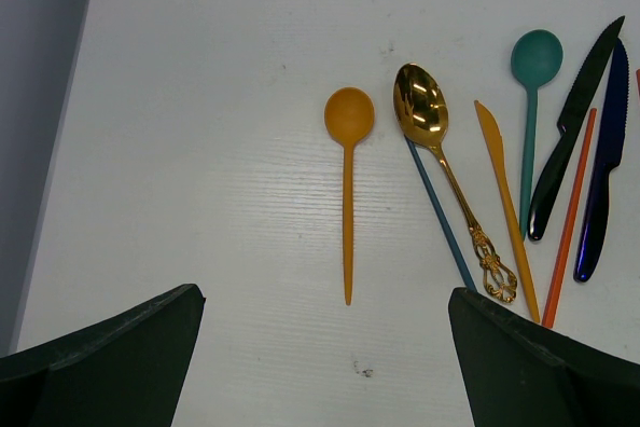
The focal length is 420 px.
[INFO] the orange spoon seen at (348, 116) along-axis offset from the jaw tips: 9 in.
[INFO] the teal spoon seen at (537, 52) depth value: 14 in.
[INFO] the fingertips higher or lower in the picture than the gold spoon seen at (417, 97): Lower.
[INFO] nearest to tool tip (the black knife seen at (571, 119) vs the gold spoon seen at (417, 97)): The gold spoon.
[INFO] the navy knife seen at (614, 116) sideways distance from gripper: Right by 9 in.
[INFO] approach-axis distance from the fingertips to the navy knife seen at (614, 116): 9 in.
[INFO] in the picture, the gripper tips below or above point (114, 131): Below.
